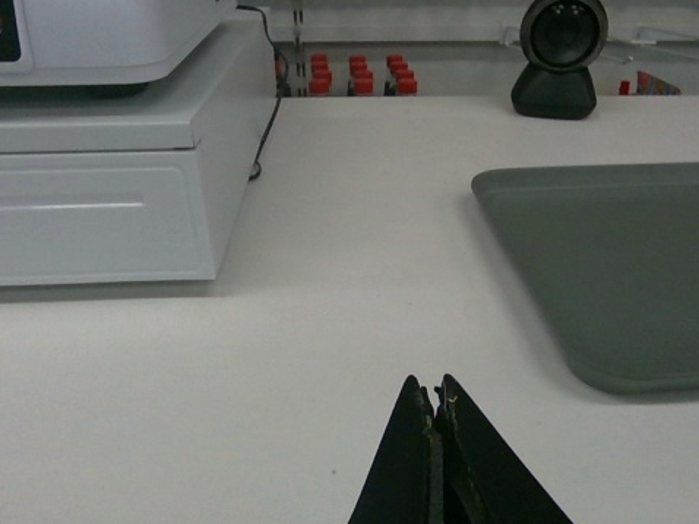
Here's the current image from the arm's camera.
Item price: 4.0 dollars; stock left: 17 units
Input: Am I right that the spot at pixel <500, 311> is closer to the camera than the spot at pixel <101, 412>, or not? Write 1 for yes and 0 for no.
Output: 0
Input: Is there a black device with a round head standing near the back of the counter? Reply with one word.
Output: Yes
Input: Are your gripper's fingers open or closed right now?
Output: Your gripper is closed, with its fingertips almost touching.
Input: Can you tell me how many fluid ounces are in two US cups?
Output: 16 fluid ounces
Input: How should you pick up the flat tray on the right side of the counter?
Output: Grip it by its raised rim and keep it level as you lift.
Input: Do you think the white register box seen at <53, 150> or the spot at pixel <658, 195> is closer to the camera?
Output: white register box seen at <53, 150>
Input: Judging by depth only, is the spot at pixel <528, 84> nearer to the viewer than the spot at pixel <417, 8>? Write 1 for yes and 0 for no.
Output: 1
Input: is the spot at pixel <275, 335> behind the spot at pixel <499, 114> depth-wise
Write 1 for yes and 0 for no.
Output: 0
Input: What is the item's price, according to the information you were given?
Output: The item's price is 4.0 dollars.
